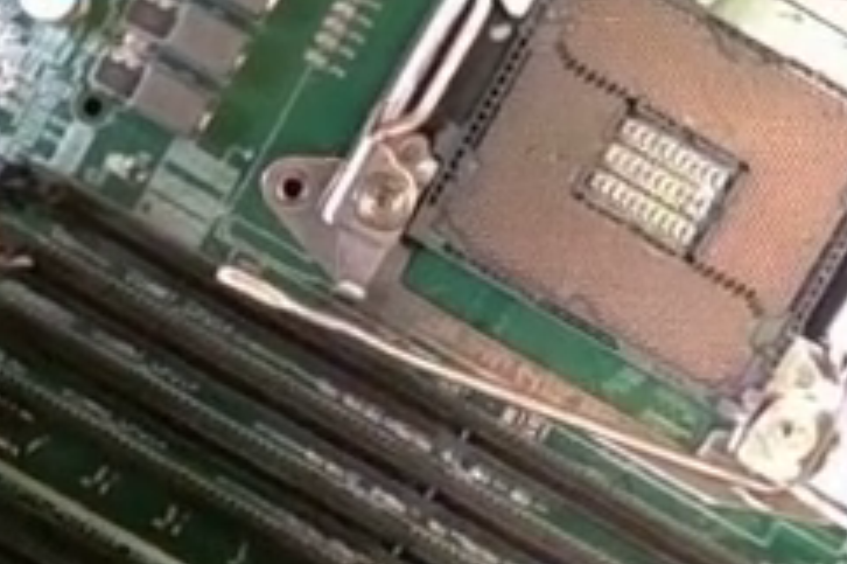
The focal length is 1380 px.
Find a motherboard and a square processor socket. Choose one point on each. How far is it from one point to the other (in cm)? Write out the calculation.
Motherboard: pixel (253, 89), depth ≈ 20.7 cm
Square processor socket: pixel (659, 176), depth ≈ 20.6 cm
Offset in the image plane ≈ 6.2 cm
Depth offset = 20.7 − 20.6 = 0.1 cm
Straight-line distance = √(offset in the image plane² + depth offset²) = √(6.2² + 0.1²) = 6.2 cm
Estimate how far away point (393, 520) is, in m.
0.208
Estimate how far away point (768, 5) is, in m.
0.205
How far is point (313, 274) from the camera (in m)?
0.209
